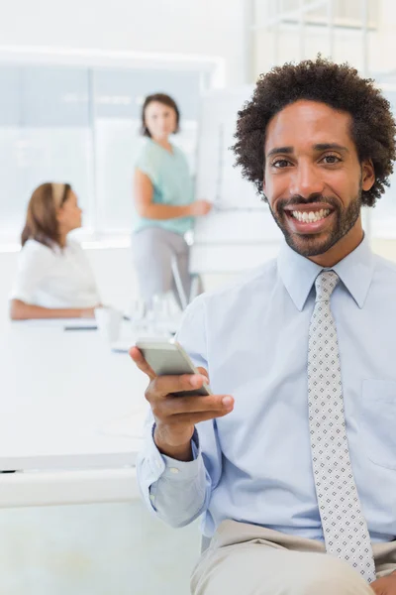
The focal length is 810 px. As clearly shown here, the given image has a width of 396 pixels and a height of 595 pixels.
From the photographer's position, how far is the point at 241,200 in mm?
3740

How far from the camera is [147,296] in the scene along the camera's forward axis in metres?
3.80

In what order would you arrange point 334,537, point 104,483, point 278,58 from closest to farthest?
1. point 334,537
2. point 104,483
3. point 278,58

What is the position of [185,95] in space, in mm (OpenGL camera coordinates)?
(-97, 1573, -6359)

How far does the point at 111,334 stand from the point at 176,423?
1375 mm

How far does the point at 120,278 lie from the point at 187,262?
1.95 m

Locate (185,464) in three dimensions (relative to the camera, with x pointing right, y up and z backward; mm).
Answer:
(-15, -204, -994)

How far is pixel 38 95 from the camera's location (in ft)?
20.0

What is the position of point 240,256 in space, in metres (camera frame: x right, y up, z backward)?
(0.19, 0.19, -3.72)

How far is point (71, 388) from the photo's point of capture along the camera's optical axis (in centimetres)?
173

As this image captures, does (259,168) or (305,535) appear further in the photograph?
(259,168)

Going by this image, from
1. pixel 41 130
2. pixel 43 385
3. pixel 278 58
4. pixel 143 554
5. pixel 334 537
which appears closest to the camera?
pixel 334 537

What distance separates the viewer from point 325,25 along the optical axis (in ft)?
13.3

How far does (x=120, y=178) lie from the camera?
20.6ft

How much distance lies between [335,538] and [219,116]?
10.0 feet

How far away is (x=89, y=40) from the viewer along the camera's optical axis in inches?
200

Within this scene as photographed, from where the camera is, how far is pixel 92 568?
4.69ft

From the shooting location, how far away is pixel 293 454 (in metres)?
1.04

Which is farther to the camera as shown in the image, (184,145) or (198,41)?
(184,145)

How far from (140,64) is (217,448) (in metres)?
4.69

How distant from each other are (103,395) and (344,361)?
697 millimetres

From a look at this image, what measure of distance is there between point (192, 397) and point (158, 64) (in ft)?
15.7

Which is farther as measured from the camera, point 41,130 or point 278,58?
point 41,130
